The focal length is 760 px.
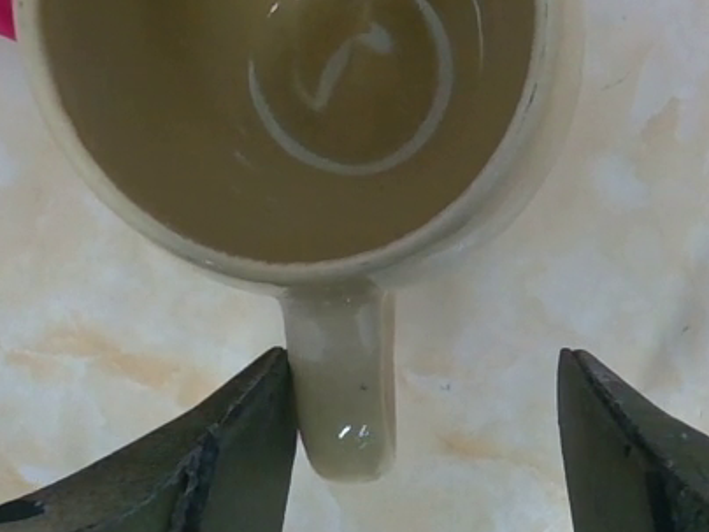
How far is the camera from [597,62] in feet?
0.642

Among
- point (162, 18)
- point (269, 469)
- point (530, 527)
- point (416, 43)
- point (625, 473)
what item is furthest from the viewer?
point (530, 527)

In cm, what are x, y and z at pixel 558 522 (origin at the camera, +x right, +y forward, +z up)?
(5.9, 21.2, -7.3)

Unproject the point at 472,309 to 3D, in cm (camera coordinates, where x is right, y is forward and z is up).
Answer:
(3.3, 20.9, -1.2)

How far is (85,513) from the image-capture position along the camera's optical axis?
0.072 m

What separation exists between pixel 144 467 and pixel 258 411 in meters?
0.026

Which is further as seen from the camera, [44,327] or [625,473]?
[44,327]

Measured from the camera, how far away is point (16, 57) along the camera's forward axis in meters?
0.218

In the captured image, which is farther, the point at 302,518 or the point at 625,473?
the point at 302,518

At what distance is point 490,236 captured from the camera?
198mm

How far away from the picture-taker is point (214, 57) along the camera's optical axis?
0.171 meters

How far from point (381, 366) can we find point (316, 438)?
1.9cm

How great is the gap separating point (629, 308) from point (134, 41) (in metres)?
0.140

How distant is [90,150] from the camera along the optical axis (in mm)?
117

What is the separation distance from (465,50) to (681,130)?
0.208 ft

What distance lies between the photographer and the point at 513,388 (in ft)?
0.688

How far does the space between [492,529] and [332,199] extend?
109mm

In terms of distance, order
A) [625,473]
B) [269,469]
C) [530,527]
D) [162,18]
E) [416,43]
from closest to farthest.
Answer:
[625,473] < [269,469] < [162,18] < [416,43] < [530,527]

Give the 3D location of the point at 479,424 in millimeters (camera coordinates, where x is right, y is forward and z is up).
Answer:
(36, 212, -45)

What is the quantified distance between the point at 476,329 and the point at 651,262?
5.1 centimetres

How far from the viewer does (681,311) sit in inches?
7.88

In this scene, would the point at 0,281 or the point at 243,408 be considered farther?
the point at 0,281

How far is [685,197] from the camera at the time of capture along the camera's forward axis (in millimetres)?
197
